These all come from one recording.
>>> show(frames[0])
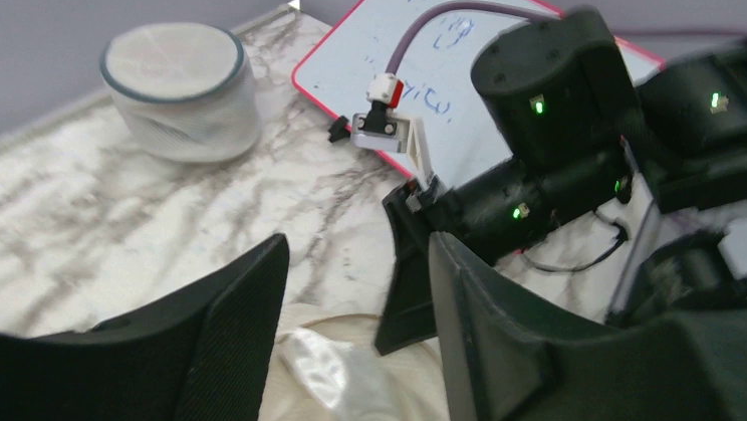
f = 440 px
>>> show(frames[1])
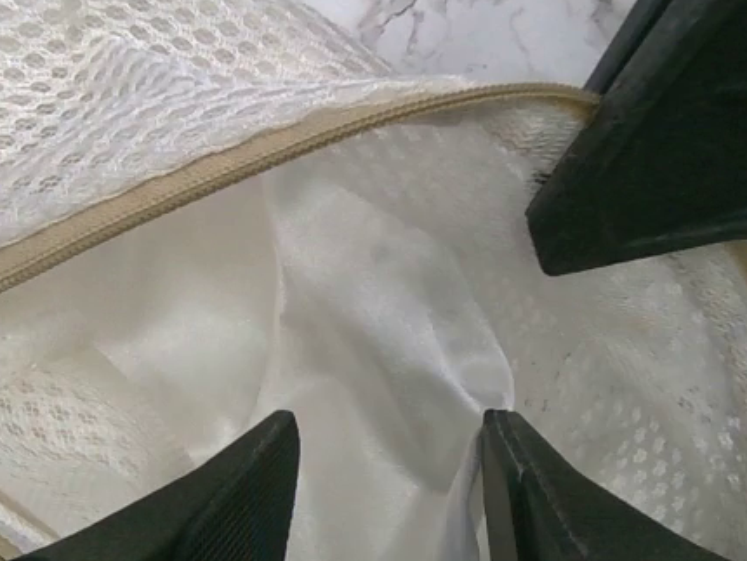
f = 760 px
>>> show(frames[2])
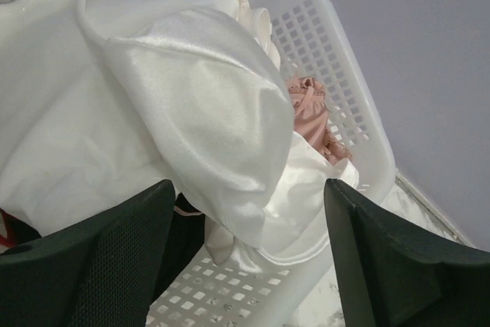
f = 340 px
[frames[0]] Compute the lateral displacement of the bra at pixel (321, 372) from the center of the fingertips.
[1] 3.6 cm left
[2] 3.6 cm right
1
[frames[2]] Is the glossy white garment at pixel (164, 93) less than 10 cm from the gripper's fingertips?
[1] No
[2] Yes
2
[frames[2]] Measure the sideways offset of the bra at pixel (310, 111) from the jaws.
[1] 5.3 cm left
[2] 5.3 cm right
2
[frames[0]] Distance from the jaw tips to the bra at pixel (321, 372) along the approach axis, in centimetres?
2.2 cm
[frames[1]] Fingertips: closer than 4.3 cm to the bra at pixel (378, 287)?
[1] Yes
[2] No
1
